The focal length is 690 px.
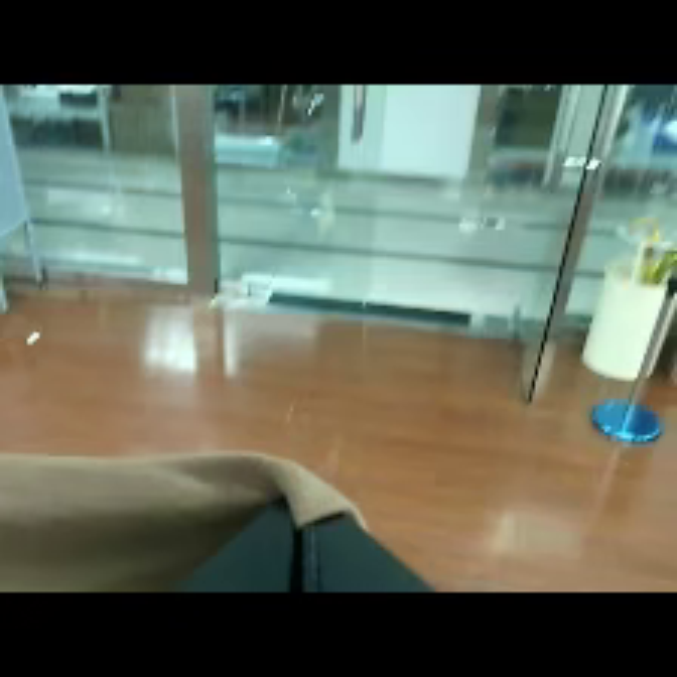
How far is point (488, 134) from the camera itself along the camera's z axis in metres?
1.034

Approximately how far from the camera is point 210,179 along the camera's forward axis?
1.183m
